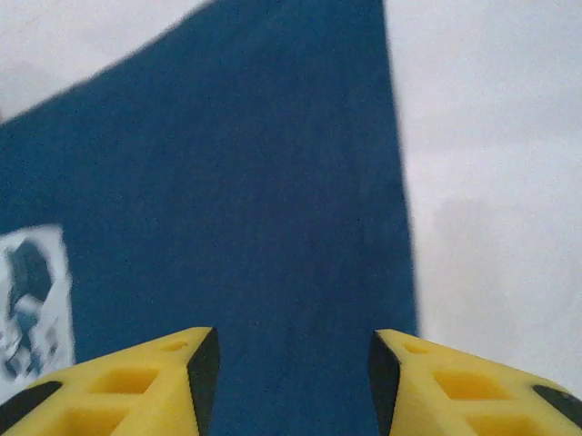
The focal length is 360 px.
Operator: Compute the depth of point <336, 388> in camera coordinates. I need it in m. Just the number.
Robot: 0.207
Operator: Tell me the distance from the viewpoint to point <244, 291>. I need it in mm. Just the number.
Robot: 234
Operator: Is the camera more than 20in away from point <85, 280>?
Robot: no
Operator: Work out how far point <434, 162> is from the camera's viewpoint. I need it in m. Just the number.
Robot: 0.191
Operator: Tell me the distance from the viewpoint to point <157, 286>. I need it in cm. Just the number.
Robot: 26.6
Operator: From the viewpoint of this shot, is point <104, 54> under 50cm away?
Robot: yes
